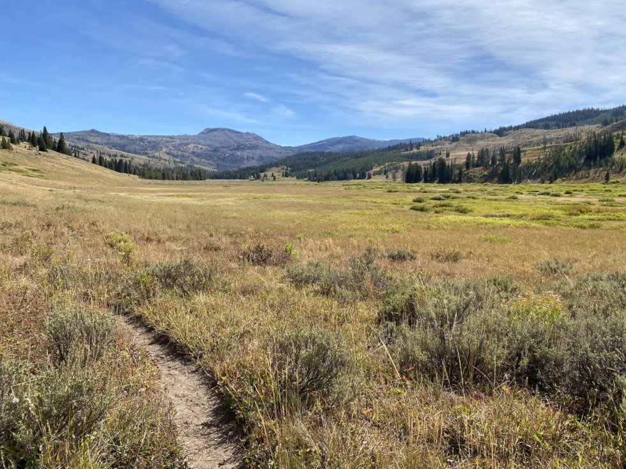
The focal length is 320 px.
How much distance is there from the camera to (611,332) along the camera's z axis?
162 inches

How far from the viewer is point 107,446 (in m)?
2.69

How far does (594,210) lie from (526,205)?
8.74 metres

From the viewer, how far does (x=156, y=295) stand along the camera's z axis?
666 centimetres

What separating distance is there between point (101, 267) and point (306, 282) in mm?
5536

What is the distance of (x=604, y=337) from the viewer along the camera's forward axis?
3855 mm

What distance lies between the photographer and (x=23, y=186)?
37.7m

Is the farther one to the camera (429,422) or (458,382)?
(458,382)

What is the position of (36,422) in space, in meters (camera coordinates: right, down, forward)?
(-2.26, 1.54, 2.59)

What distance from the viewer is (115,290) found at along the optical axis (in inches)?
273

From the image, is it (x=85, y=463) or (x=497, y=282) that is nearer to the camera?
(x=85, y=463)

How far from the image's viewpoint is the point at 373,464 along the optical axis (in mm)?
2557

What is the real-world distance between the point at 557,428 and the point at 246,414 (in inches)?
116

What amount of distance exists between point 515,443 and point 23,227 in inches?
671

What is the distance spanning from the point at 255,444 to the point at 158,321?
3.51 meters

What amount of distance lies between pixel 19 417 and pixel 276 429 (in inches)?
83.1

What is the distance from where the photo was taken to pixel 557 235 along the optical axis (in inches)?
788

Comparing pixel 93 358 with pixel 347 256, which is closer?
pixel 93 358

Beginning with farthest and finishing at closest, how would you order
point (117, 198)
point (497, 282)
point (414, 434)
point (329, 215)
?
point (117, 198)
point (329, 215)
point (497, 282)
point (414, 434)

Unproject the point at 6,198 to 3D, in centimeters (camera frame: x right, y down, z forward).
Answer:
(-2165, -252, 2230)

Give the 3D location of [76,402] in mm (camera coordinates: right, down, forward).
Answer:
(-2068, 1472, 2770)

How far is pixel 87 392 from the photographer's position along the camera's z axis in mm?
2920

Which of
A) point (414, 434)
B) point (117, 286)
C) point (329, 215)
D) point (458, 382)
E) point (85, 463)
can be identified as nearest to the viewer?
point (85, 463)
